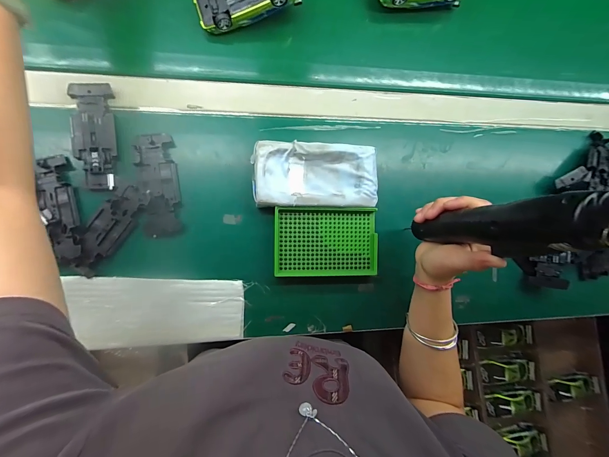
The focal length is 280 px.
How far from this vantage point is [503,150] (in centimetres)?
43.3

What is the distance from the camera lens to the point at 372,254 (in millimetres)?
384

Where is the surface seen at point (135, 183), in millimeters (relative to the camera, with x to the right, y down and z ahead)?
(-210, -55, 348)

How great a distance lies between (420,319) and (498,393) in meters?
0.433

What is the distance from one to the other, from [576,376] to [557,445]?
15.2 cm

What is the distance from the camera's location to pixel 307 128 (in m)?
0.387

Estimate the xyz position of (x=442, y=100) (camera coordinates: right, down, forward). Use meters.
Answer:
(0.198, -0.184, 0.404)

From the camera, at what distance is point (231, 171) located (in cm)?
37.8

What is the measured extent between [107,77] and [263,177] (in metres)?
0.224

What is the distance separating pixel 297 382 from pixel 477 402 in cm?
52.2

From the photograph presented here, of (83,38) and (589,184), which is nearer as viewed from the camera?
(83,38)

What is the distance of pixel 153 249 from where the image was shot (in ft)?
1.174

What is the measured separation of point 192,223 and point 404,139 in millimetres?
318

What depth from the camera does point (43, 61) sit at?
33.2 cm

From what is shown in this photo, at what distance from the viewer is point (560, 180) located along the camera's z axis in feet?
1.387

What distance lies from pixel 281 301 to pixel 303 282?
0.128ft

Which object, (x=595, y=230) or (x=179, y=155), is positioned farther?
(x=179, y=155)

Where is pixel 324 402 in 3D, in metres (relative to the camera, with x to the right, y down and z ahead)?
(0.019, 0.164, 0.265)

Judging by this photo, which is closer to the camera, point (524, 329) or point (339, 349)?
point (339, 349)

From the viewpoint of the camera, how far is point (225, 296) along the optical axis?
0.368 metres

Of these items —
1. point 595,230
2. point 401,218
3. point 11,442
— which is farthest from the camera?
point 401,218

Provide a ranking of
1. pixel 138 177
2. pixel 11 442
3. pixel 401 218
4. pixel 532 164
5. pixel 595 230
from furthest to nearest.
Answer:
pixel 532 164 > pixel 401 218 > pixel 138 177 > pixel 595 230 > pixel 11 442

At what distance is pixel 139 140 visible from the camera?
13.77 inches
